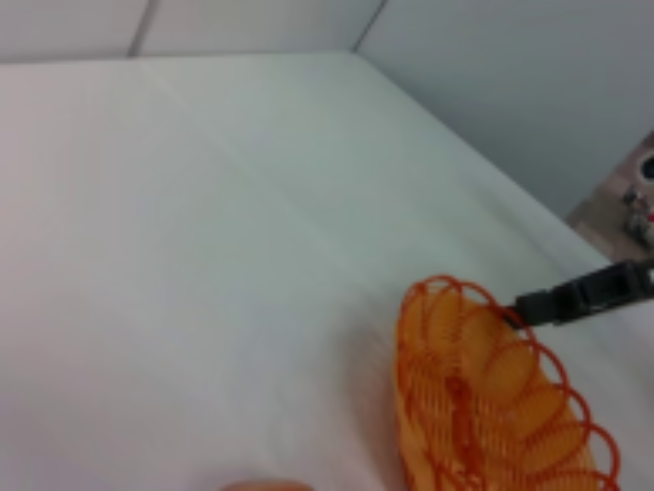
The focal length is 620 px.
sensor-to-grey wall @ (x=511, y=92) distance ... 0.78m
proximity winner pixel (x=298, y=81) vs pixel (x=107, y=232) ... pixel (x=107, y=232)
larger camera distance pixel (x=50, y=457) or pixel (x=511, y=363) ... pixel (x=511, y=363)
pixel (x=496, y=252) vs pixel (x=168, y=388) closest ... pixel (x=168, y=388)
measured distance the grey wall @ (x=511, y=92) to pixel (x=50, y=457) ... 0.69m
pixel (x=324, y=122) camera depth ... 0.59m
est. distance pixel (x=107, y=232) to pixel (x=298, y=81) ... 0.34m
